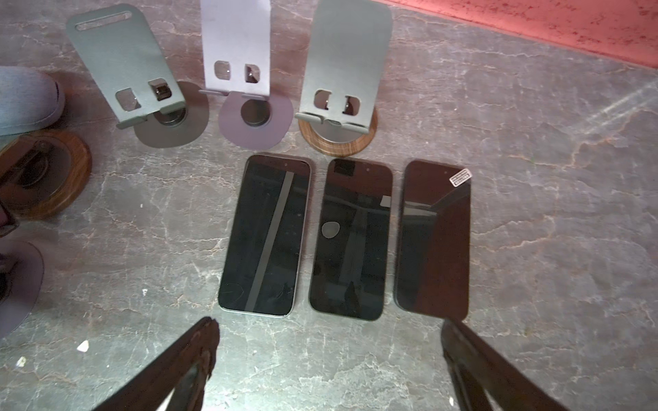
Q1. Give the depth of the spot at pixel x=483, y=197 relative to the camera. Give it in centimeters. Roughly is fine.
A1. 26 centimeters

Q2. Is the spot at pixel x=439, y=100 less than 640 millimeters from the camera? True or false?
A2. true

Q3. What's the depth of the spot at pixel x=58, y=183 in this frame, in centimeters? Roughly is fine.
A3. 23 centimeters

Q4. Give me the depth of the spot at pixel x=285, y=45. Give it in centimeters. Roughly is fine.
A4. 31 centimeters

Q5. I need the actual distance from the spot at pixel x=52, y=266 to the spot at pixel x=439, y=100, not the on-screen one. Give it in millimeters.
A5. 443 millimeters

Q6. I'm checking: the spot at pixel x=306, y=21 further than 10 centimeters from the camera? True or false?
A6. true

